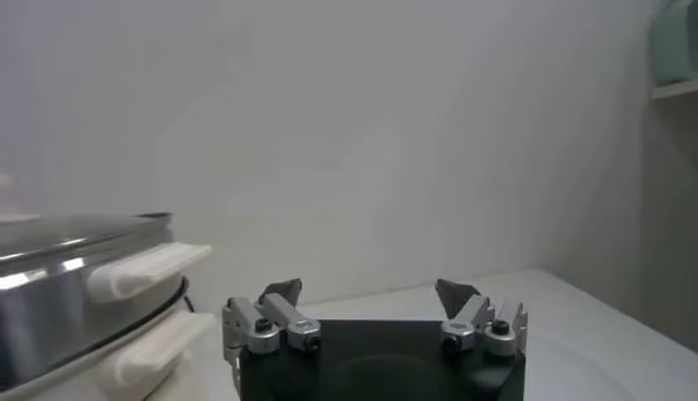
Question: Could you estimate how far point column 63, row 121 is from the camera? [cm] No need to be exact.
Answer: 61 cm

Question: Distance, point column 104, row 162 to point column 393, row 352? [cm] No need to be exact.
Answer: 67 cm

Question: Point column 63, row 121 and point column 259, row 141: distance? [cm] No need to be exact.
Answer: 34 cm

Question: distance from camera to point column 393, row 352? [cm] No need to be exact.
Answer: 14 cm

Question: In this image, is point column 482, row 270 over 48 cm away from the camera?
Answer: yep

Question: Do you think point column 149, row 331 or point column 104, row 162 is closer to the camera?
Answer: point column 149, row 331

Question: Estimate, in the real 3D scene, the distance from point column 527, row 155 to point column 149, row 331. [cm] No need to be exact.
Answer: 61 cm

